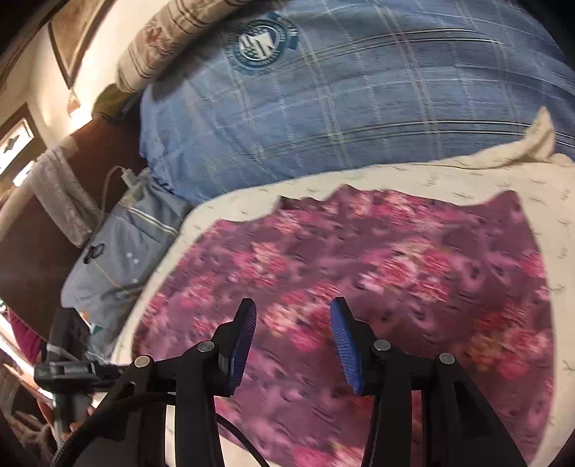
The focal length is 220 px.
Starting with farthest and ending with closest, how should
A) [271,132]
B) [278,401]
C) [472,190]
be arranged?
[271,132], [472,190], [278,401]

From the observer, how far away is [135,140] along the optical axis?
0.669 metres

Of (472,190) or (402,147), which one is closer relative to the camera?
(472,190)

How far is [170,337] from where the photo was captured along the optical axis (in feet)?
0.843

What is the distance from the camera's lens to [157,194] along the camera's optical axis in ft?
2.112

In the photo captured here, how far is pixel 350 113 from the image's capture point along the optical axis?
1.174 feet

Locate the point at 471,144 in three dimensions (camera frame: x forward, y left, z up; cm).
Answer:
(25.4, -30.1, 15.1)

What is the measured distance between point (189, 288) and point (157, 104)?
0.609 meters

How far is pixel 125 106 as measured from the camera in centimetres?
57.7

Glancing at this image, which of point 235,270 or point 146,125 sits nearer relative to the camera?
point 235,270

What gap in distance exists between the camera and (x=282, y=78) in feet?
1.244

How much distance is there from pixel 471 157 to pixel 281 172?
0.388m

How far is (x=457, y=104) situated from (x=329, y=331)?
387 millimetres

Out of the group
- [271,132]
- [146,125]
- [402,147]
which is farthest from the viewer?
[146,125]

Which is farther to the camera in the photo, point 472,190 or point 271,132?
point 271,132

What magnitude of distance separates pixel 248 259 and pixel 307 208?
0.387ft

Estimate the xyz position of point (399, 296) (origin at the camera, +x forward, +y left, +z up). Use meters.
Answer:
(0.170, -0.096, -0.053)

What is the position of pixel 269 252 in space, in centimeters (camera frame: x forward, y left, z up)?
(30.7, 2.5, -2.6)

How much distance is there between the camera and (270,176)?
507mm

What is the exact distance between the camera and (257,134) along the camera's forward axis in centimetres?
46.5

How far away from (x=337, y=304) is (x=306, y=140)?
389 millimetres

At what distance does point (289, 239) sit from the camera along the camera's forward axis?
30.8cm

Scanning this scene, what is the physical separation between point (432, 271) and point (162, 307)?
1.205 ft
